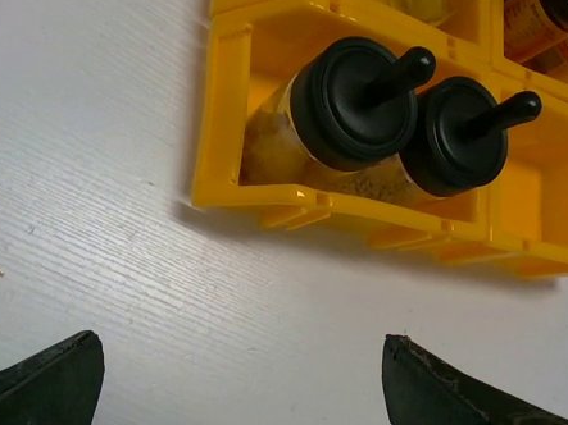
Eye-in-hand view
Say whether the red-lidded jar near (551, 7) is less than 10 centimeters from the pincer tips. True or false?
False
